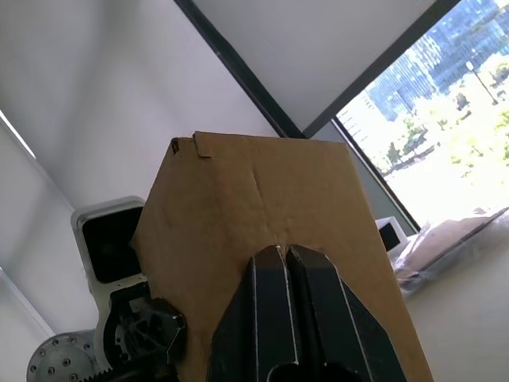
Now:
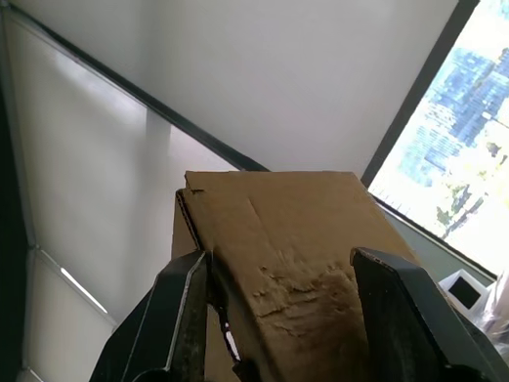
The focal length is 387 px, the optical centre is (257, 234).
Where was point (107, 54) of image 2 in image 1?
out of view
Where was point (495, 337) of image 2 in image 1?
[398, 282]
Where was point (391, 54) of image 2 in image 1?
out of view
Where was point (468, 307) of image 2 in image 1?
[386, 249]
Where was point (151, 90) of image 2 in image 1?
out of view
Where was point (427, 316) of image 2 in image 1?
on the gripper
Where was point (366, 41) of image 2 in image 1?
out of view
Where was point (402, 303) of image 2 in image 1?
on the gripper
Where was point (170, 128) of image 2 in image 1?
out of view
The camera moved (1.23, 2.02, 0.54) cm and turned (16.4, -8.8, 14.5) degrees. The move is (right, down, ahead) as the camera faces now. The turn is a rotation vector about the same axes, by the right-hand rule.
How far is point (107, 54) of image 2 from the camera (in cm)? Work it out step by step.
Same point in image 1: out of view, so can't triangulate
Depth by eye: about 80.5 cm
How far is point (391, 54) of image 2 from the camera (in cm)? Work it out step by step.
Same point in image 1: out of view, so can't triangulate
Depth by eye: about 52.9 cm
